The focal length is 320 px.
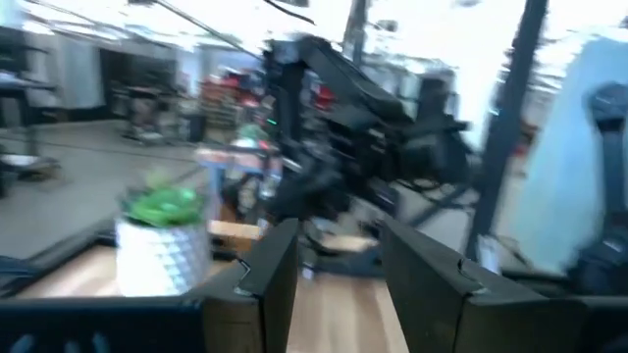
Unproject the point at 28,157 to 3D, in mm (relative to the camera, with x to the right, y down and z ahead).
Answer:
(-3227, -245, 3535)

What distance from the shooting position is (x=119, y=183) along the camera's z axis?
3518 millimetres

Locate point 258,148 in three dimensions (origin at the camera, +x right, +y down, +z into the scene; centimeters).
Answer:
(-31.7, -16.9, 175.8)

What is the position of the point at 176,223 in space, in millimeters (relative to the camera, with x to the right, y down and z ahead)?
(-200, 63, 453)

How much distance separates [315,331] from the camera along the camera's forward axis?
457 mm

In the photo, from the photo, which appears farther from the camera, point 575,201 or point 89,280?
point 575,201

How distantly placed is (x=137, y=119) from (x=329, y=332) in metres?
6.112

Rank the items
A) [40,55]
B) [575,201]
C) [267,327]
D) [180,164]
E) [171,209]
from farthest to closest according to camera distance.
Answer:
1. [180,164]
2. [40,55]
3. [575,201]
4. [171,209]
5. [267,327]

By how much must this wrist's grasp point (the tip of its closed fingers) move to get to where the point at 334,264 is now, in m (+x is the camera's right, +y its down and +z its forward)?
(0.025, 0.145, 0.502)

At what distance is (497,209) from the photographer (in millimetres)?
567

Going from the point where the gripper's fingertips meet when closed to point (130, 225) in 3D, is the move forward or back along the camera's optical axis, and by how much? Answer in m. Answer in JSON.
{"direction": "forward", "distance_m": 0.337}

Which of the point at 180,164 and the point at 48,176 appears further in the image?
the point at 180,164

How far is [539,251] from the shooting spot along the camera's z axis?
2569mm

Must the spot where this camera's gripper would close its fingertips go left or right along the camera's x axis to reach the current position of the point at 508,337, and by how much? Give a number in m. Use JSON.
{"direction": "right", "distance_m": 0.020}

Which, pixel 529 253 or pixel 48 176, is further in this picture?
pixel 48 176

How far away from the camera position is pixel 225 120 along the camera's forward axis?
18.785 ft

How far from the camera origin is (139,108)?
550.3 cm

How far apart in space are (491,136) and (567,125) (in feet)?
7.702

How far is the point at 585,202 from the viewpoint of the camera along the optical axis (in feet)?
7.309

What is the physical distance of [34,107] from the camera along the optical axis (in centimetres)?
353.8

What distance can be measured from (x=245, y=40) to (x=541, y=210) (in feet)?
15.942

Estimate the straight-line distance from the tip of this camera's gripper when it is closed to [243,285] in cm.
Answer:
5.4

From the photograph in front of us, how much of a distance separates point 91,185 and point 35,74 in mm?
1340

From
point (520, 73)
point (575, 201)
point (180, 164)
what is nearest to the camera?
point (520, 73)

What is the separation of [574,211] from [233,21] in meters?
5.228

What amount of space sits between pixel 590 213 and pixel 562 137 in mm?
569

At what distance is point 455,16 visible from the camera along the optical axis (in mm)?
3932
